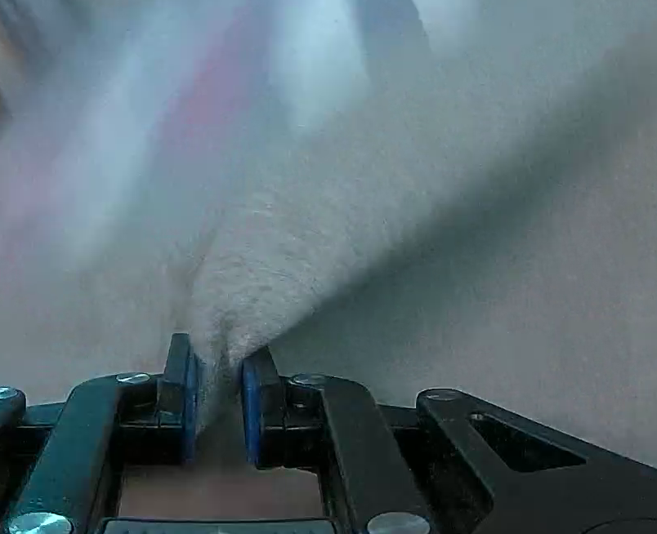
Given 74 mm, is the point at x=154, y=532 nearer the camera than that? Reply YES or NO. YES
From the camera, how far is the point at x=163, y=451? 89 mm
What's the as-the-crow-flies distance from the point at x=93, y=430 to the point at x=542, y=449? 61 mm
